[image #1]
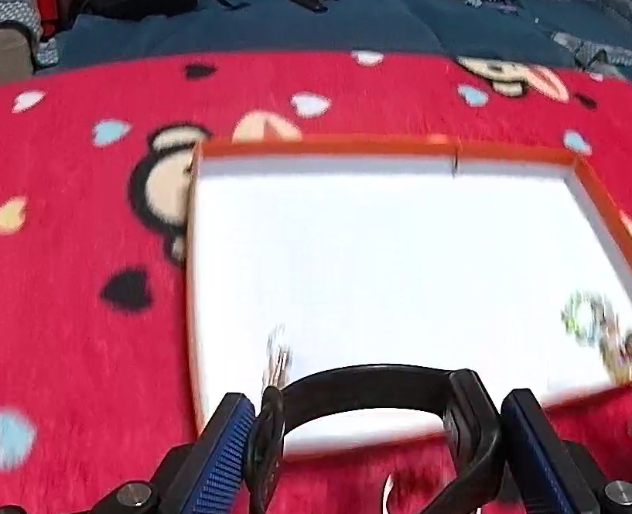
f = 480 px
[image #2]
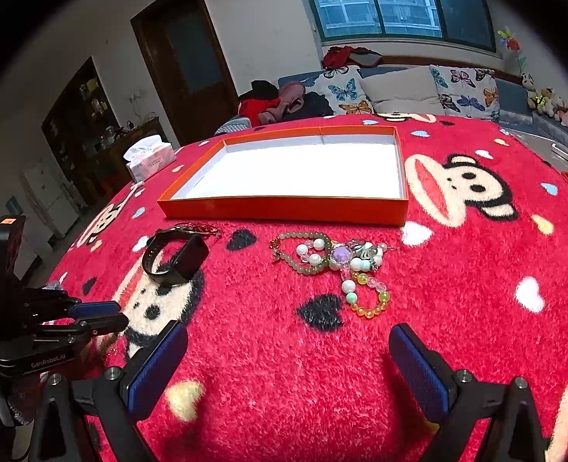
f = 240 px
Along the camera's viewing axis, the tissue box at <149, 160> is 0.501 m out.
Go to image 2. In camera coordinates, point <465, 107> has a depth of 1.180 m.
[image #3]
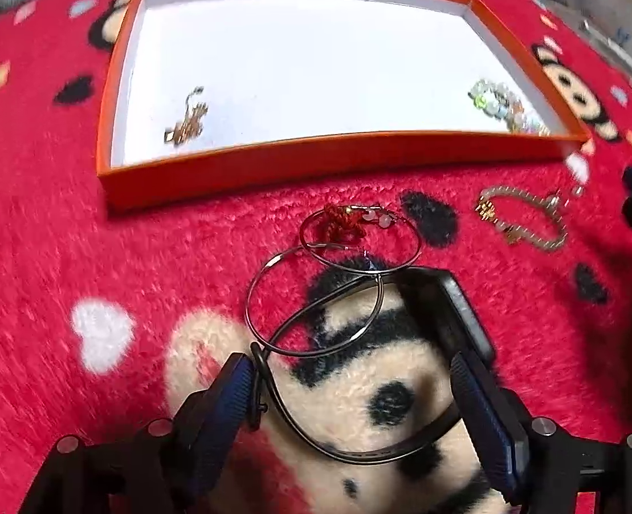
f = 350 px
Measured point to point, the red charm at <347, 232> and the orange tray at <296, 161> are 0.038 m apart.
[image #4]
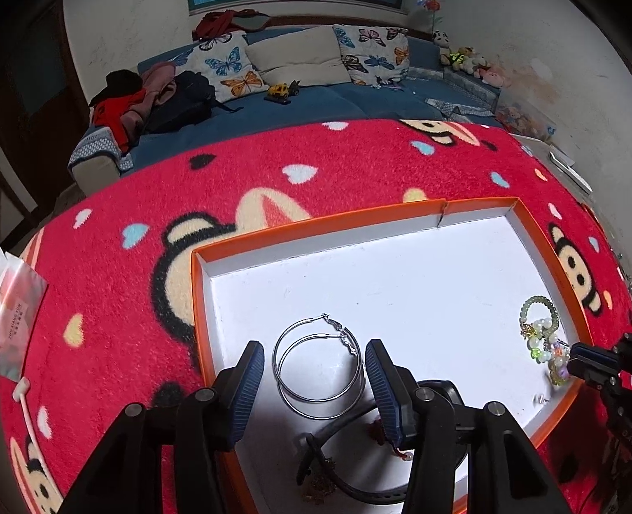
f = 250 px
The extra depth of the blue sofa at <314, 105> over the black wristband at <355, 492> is 0.971 m.
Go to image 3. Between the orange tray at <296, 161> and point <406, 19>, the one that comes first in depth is the orange tray at <296, 161>.
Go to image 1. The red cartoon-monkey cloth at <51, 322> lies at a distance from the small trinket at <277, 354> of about 0.132 m.
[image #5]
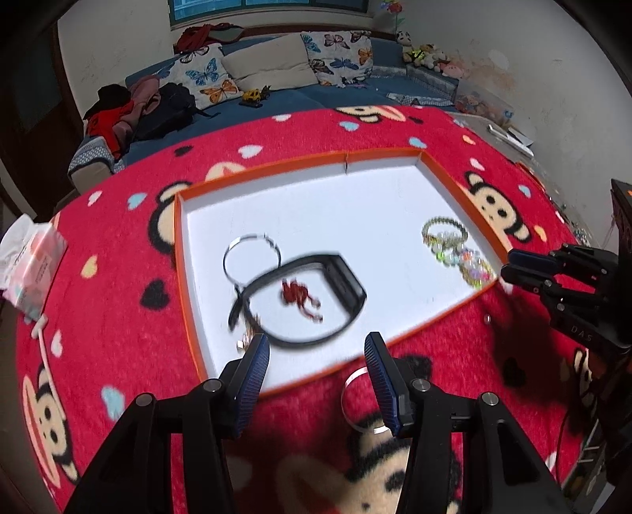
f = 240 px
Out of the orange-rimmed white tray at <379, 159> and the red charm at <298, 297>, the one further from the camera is the orange-rimmed white tray.
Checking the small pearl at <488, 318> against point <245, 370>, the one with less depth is point <245, 370>.
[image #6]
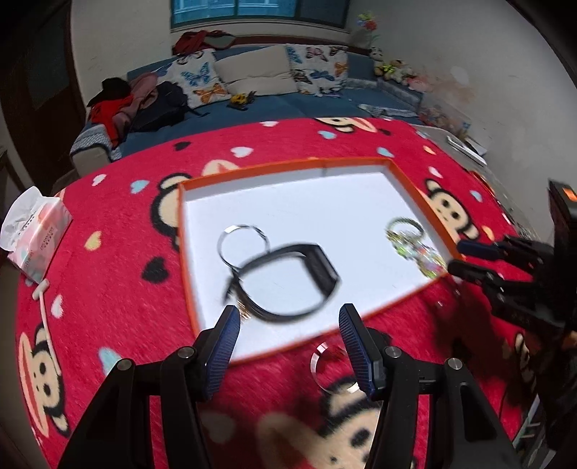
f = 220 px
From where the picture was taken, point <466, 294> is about 0.220 m away.
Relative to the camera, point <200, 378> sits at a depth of 0.066 m.
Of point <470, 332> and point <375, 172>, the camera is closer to point <470, 332>.
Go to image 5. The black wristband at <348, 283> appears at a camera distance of 0.173 m.
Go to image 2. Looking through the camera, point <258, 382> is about 0.122 m away.
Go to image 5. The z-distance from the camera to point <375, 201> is 0.248 m.
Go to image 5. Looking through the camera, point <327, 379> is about 0.162 m away.
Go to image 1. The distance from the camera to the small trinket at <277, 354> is 0.240 m.
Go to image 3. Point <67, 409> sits 0.104 m from the camera.
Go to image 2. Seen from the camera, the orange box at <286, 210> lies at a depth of 0.229 m.
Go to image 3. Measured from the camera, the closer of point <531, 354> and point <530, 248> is point <531, 354>.
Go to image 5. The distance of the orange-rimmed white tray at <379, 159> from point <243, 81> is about 1.479 m.
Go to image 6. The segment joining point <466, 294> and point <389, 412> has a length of 0.269 m.
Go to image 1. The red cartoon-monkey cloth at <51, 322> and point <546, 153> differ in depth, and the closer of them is the red cartoon-monkey cloth at <51, 322>.
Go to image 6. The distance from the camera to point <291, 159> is 0.308 m.
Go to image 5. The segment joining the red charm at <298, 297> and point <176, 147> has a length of 0.314 m.
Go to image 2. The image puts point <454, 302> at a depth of 0.126 m.
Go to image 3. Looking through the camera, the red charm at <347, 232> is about 0.152 m away.
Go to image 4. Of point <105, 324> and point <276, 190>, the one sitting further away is point <276, 190>.
